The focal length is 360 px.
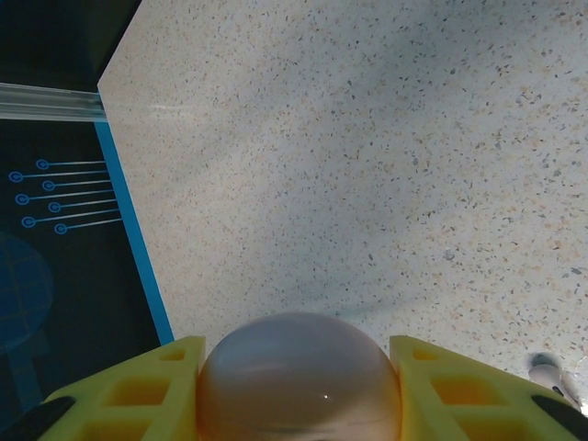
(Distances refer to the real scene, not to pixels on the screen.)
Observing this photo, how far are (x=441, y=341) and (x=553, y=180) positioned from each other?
13.6 centimetres

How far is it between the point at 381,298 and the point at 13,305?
0.52 meters

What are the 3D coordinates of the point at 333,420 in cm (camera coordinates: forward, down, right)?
(7.5, 4.1, 0.8)

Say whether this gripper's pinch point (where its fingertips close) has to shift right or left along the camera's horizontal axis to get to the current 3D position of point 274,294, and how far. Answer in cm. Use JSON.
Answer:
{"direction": "left", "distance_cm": 2.4}

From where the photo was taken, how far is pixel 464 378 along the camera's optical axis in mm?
70

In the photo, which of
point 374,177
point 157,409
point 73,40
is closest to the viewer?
point 157,409

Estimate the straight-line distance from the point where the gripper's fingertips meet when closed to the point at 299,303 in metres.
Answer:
0.27

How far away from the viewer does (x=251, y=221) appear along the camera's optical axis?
39.3 cm

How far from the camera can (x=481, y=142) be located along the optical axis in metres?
0.23

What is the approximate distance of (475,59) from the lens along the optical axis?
0.737 ft

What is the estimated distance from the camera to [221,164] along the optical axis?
1.349 ft

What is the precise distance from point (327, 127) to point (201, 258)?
0.26m

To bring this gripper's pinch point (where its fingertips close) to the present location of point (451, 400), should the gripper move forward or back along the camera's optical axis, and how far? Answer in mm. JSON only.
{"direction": "back", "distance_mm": 32}

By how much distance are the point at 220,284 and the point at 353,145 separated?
0.836 feet

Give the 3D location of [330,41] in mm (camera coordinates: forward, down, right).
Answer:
(292, -149, 29)

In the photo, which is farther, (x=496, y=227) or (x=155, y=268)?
(x=155, y=268)

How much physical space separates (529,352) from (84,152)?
2.278ft

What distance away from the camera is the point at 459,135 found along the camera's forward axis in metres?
0.24

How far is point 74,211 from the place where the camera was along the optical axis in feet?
1.95

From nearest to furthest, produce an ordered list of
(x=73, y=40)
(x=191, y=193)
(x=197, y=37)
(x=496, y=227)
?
1. (x=496, y=227)
2. (x=197, y=37)
3. (x=191, y=193)
4. (x=73, y=40)

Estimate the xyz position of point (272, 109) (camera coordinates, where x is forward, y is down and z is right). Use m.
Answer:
(0.346, -0.110, -0.022)

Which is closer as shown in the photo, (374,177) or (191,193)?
(374,177)

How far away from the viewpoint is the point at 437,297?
0.27 m

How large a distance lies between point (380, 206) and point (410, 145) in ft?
0.17

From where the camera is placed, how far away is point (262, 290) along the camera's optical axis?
399 millimetres

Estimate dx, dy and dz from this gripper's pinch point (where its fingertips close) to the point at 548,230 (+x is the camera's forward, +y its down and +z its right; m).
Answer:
(0.120, -0.031, 0.150)

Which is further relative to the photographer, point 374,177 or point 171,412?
point 374,177
